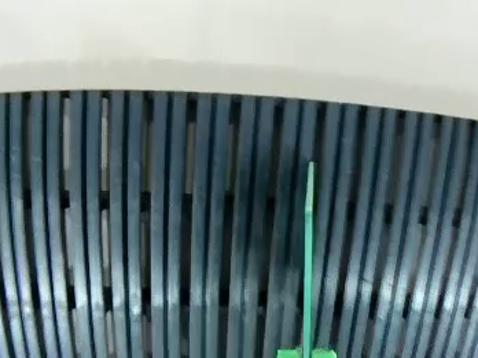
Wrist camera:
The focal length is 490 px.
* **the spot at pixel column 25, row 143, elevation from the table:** 18mm
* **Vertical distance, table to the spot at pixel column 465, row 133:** 22mm
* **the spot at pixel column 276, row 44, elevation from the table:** 0mm
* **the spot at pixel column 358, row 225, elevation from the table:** 22mm
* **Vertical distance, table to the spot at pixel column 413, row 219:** 21mm
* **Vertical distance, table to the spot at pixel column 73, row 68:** 0mm
